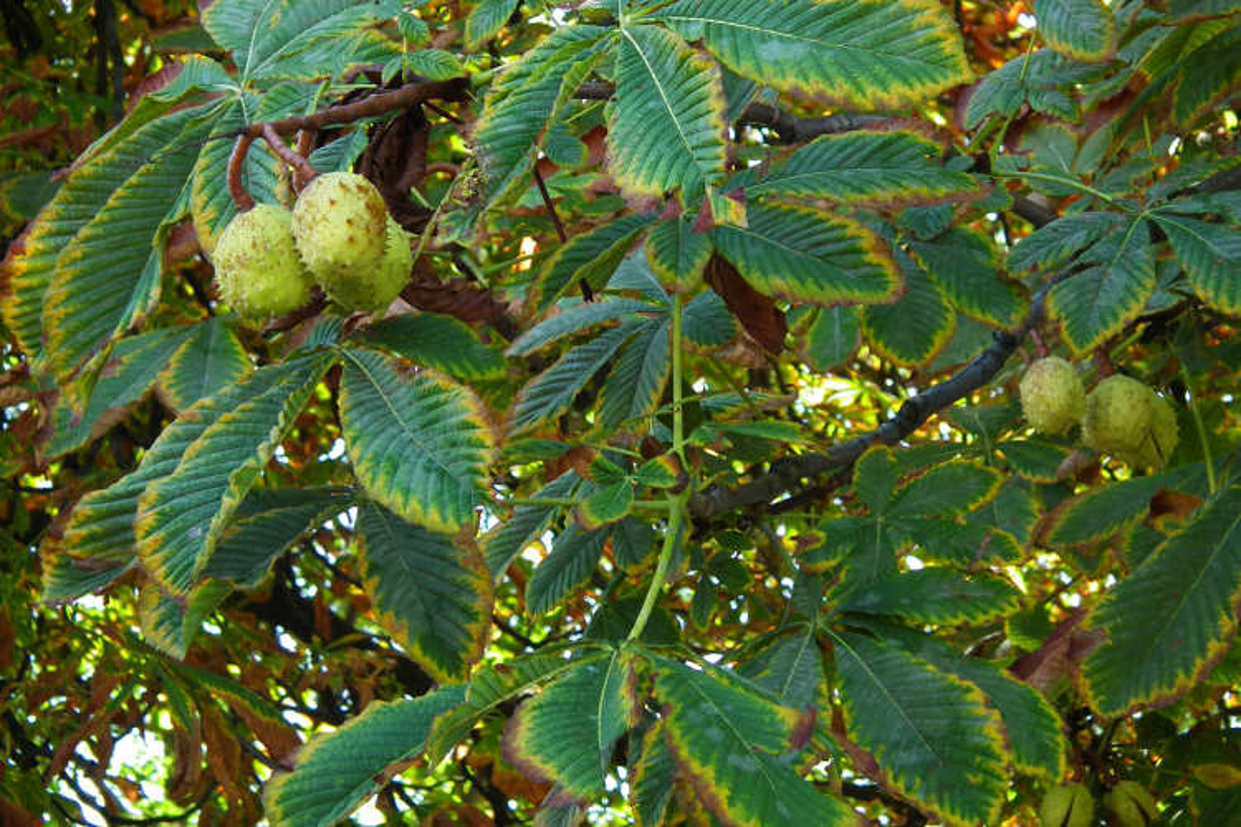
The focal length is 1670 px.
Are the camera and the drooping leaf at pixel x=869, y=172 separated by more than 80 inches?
no
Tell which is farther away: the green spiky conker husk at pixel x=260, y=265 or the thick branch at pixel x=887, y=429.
thick branch
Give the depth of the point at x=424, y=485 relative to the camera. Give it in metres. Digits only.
0.737
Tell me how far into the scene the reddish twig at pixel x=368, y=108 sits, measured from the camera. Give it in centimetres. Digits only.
84.7
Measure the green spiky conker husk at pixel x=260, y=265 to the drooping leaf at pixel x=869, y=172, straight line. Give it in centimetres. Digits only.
31.5
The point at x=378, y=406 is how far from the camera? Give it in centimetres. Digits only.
78.0
